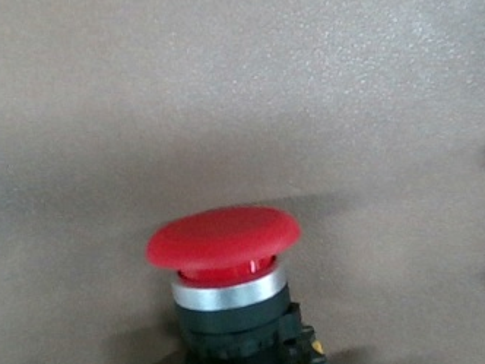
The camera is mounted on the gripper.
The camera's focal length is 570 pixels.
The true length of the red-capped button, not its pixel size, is 35 millimetres.
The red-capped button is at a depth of 134 millimetres.
